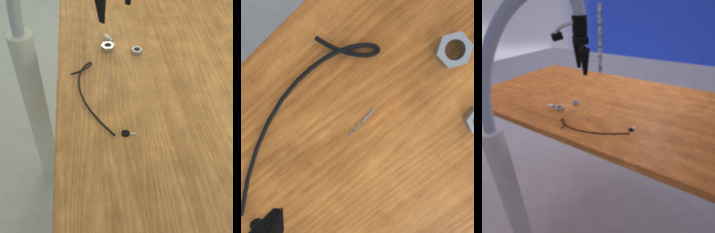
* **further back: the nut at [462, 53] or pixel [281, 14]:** Pixel [281, 14].
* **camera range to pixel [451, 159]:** 350 mm.
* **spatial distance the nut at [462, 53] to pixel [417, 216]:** 234 mm.
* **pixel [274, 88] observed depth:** 337 mm.
